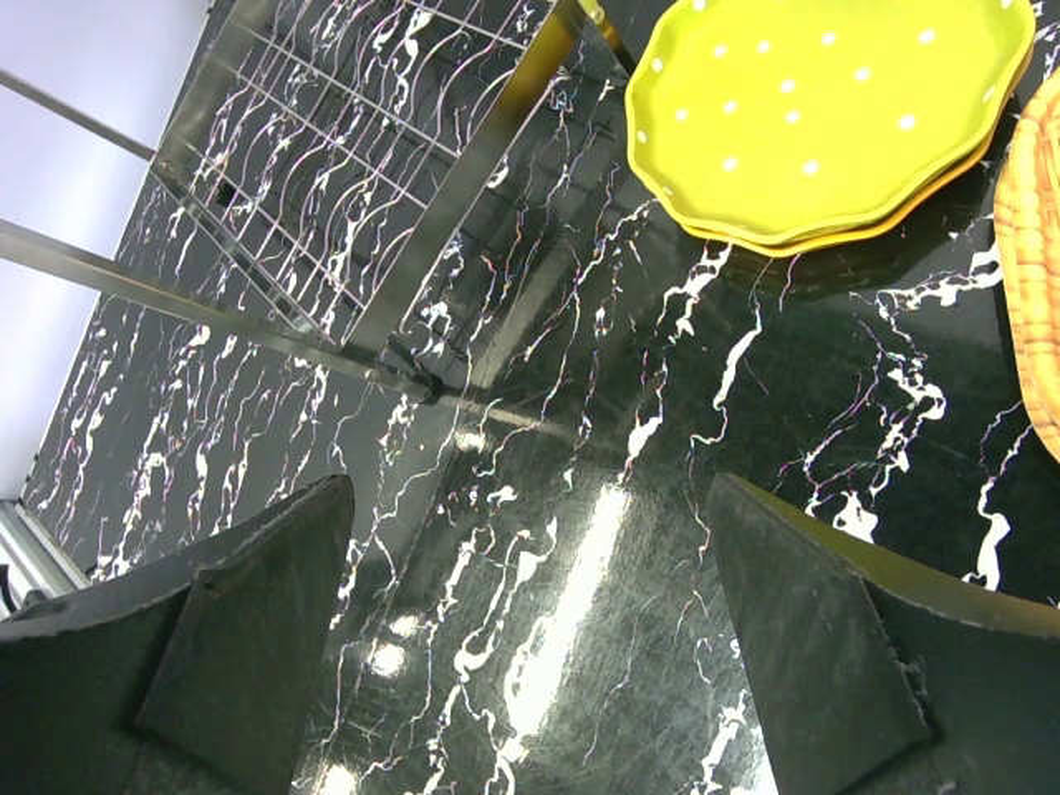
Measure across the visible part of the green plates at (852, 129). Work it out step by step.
True span ≈ 18.1 cm
Edge pixels: (628, 129), (994, 129)
Apparent span = 994 - 628 = 366 px
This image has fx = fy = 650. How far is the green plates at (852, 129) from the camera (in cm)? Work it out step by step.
Depth = focal length * true span / apparent span = 650 * 18.1 / 366 = 32.1 cm
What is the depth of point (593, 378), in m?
0.409
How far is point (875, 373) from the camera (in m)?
0.327
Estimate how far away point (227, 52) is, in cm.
70.4
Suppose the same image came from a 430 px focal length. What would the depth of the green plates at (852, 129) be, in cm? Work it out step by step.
Depth = focal length * true span / apparent span = 430 * 18.1 / 366 = 21.3 cm
